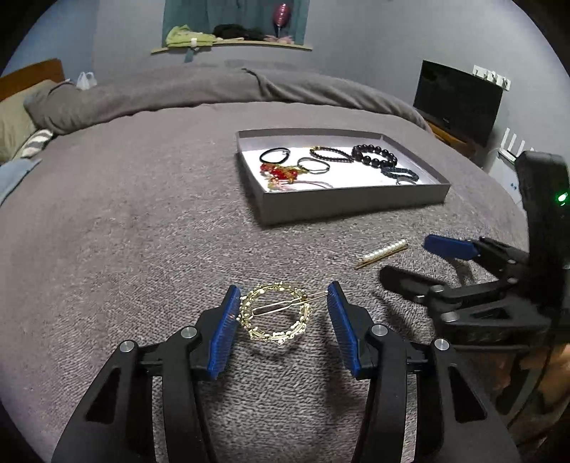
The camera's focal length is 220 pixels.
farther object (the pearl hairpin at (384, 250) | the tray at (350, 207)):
The tray
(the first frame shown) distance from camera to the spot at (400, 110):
733 mm
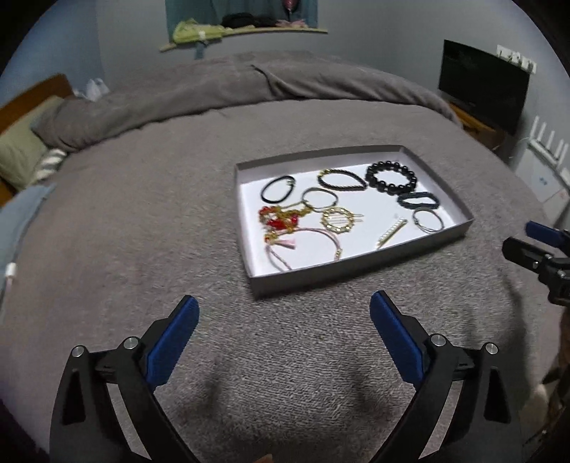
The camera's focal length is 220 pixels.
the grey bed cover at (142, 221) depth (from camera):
284 mm
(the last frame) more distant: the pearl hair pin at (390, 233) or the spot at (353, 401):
The pearl hair pin at (390, 233)
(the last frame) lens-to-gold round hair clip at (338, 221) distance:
261 mm
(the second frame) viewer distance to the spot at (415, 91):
592 mm
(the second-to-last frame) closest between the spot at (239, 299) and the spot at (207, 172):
The spot at (239, 299)
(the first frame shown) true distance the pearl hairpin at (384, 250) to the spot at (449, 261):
83 mm
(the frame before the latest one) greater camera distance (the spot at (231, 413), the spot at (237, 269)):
The spot at (237, 269)
